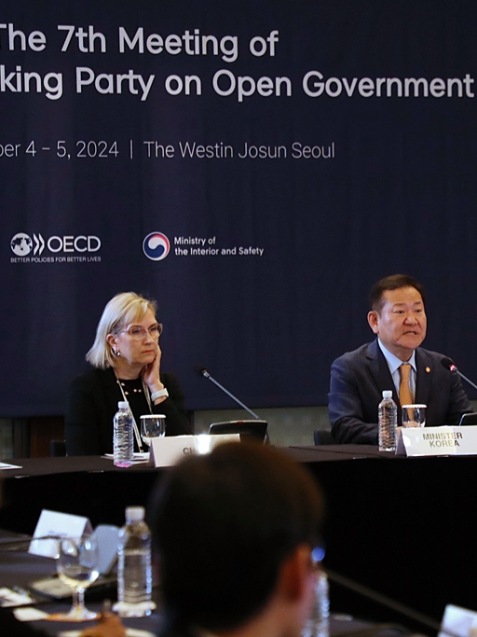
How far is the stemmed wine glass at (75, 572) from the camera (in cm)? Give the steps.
Edges: (75, 538), (80, 621)
Real size ~ 14.3 cm
Size in pixels = sqrt((80 - 75)**2 + (621 - 538)**2) = 83 px
Focal length ~ 2210 px
Depth = focal length * real size / size in pixels = 2210 * 14.3 / 83 = 380.8 cm
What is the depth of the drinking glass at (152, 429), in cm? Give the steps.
Edges: (148, 414), (148, 445)
Real size ~ 10.2 cm
Size in pixels = 445 - 414 = 31 px
Depth = focal length * real size / size in pixels = 2210 * 10.2 / 31 = 727.2 cm
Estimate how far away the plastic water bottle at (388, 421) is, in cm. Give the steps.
Edges: (387, 390), (387, 451)
Real size ~ 22.4 cm
Size in pixels = 451 - 390 = 61 px
Depth = focal length * real size / size in pixels = 2210 * 22.4 / 61 = 811.5 cm
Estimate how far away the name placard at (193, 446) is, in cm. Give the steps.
Edges: (150, 451), (239, 441)
Real size ~ 27.3 cm
Size in pixels = sqrt((239 - 150)**2 + (451 - 441)**2) = 90 px
Depth = focal length * real size / size in pixels = 2210 * 27.3 / 90 = 670.4 cm
